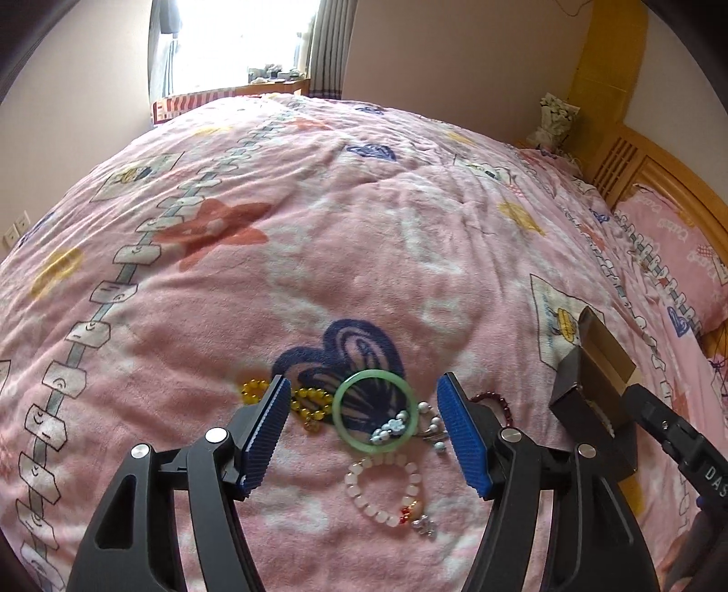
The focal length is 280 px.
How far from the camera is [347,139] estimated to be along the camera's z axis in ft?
2.048

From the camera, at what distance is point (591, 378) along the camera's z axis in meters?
0.257

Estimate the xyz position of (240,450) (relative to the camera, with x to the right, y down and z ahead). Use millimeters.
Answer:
(-35, 39, 68)

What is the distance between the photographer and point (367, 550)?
0.498ft

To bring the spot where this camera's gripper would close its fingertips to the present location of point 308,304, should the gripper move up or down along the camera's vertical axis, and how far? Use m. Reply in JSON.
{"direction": "up", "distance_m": 0.044}

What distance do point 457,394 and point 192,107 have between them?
7.416 feet

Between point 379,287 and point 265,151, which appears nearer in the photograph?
point 379,287

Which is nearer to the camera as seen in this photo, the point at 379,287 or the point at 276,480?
the point at 276,480

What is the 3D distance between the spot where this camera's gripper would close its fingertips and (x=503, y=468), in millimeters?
79

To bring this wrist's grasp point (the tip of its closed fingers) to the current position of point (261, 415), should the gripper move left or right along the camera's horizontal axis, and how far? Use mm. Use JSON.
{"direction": "left", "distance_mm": 34}

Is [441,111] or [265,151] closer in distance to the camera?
[265,151]

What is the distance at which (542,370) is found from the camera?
267 millimetres

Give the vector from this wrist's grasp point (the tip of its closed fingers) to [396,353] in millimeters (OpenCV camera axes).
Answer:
(32, 3, 130)

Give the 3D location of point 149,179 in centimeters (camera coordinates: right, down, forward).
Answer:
(-43.2, -27.2, 39.4)

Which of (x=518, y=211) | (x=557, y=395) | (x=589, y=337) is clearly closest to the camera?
(x=557, y=395)

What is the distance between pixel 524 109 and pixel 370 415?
1993 millimetres

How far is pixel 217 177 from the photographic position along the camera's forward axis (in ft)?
1.325

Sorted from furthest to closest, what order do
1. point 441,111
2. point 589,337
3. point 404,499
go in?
point 441,111 > point 589,337 > point 404,499

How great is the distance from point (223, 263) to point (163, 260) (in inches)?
3.55

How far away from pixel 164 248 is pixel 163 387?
7.53 inches

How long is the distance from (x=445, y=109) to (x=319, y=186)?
154.1cm

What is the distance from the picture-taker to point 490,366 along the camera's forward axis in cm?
26.4

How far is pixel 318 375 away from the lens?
23.7 centimetres

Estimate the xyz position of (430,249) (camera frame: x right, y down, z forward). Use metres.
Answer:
(0.092, -0.087, 0.367)

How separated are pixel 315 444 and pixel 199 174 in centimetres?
49.6

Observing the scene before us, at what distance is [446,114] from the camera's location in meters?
1.391

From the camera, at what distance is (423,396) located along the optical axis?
0.811ft
